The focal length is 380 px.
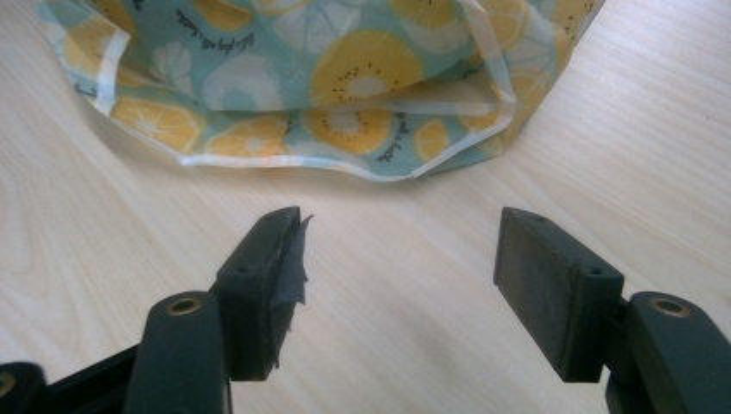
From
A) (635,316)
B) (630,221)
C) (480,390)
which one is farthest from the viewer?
(630,221)

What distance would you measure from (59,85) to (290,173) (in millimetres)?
148

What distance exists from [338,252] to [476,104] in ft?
0.346

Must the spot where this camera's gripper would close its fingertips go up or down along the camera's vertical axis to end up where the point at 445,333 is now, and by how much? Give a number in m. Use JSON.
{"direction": "down", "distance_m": 0.044}

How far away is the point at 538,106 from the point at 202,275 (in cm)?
18.8

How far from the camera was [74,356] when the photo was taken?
0.144 m

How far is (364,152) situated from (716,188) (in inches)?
6.66

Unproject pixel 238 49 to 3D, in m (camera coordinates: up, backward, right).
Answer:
(0.074, -0.175, -0.059)

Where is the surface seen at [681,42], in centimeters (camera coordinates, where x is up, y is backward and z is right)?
(9.9, -22.5, 19.2)

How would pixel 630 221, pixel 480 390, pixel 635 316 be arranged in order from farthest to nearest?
1. pixel 630 221
2. pixel 480 390
3. pixel 635 316

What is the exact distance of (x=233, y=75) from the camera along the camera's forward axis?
0.180 meters

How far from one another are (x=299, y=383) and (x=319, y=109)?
0.417 feet

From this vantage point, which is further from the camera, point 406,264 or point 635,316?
point 406,264

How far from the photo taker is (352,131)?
18.7cm

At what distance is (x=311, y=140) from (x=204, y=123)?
56 millimetres

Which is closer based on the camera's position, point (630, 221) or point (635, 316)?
point (635, 316)

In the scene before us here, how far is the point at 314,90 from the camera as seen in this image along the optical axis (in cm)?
17.8

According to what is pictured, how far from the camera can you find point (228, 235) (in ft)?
0.550

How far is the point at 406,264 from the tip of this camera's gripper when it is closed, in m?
0.053

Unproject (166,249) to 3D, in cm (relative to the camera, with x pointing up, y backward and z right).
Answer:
(-1.9, -16.5, -8.8)

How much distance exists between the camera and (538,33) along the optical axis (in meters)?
0.155

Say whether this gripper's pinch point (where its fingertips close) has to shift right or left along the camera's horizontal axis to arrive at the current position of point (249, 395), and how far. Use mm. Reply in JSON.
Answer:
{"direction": "left", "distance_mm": 52}

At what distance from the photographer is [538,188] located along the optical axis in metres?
0.178

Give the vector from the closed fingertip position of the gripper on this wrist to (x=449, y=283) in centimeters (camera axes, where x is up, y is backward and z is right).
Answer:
(-2.6, -4.5, 2.6)

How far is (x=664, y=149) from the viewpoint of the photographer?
0.189 m

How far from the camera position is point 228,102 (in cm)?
18.5

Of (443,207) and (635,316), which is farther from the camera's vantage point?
(443,207)
